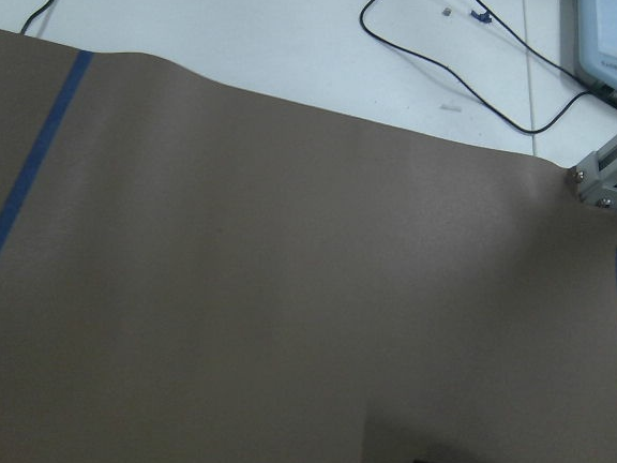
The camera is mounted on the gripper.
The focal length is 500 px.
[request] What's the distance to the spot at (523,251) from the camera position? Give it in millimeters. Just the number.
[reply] 346
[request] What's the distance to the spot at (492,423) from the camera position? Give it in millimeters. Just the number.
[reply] 289
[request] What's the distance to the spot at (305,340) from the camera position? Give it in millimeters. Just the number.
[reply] 291
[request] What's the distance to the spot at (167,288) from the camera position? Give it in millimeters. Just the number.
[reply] 288
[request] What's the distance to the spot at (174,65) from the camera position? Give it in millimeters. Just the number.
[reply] 360
